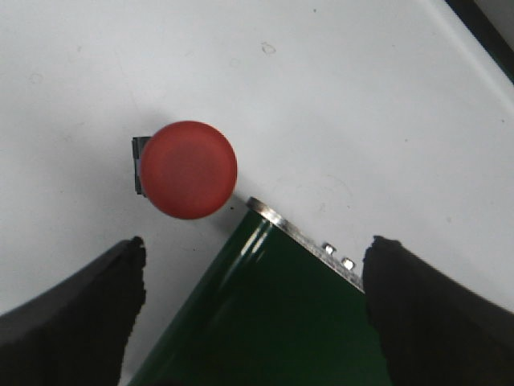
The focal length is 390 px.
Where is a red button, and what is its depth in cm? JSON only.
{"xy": [189, 169], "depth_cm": 15.5}
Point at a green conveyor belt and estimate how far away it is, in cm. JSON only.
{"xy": [265, 322], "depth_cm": 17.4}
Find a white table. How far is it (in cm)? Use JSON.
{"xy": [337, 96], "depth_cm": 25.9}
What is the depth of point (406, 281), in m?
0.10
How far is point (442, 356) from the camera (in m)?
0.08
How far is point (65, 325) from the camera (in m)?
0.07
